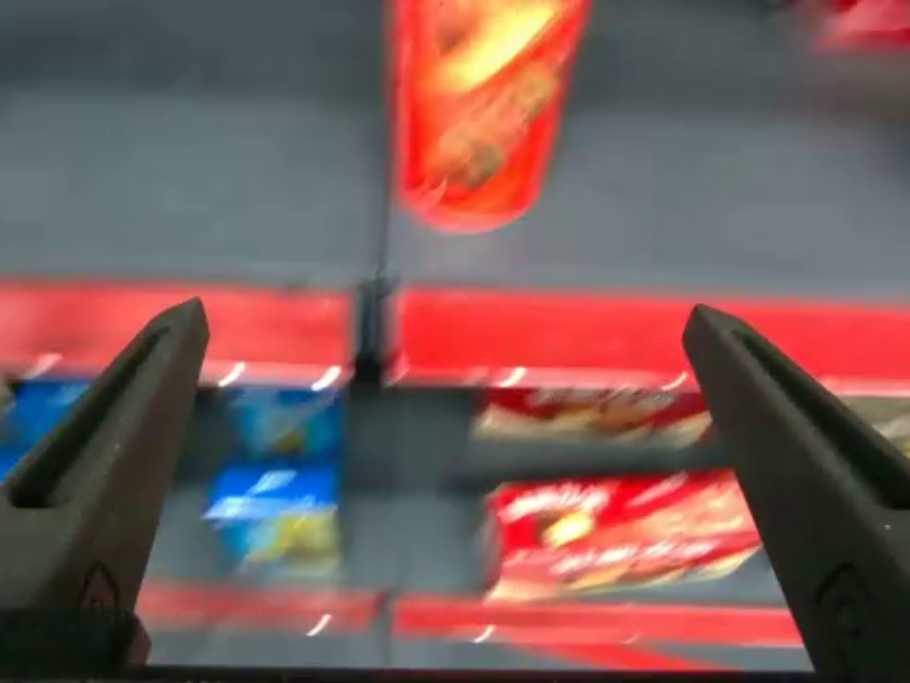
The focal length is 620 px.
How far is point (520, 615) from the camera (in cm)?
52.0
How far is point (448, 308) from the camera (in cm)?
24.8
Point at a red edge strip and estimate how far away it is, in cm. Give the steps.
Location: (19, 325)
Edge pixels: (75, 373), (79, 282)
Apparent size = sqrt((79 - 75)^2 + (373 - 282)^2) = 91 px
Real size ≈ 3.9 cm
Distance from the camera = focal length * real size / apparent size = 620 * 3.9 / 91 = 26.6 cm
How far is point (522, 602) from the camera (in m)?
0.52
